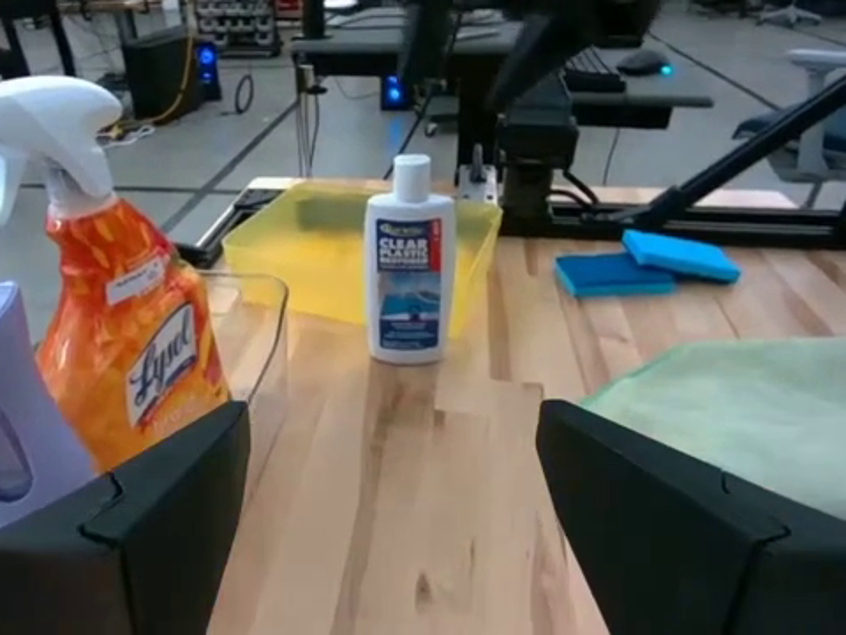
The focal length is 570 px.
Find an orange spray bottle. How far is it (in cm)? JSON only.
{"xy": [131, 367], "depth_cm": 31.2}
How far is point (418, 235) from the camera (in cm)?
43.6
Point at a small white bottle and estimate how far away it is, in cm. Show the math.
Location: (408, 221)
Opposite edges: (365, 260), (453, 260)
Size in pixels = 453 - 365 = 88 px
Real size ≈ 7.0 cm
Depth = focal length · real size / size in pixels = 570 · 7.0 / 88 = 45.3 cm
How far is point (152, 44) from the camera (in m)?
4.293
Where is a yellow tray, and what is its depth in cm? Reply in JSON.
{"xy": [298, 244], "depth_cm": 69.4}
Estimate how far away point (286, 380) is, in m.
0.490
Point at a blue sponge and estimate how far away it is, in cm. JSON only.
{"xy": [675, 254], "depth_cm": 59.3}
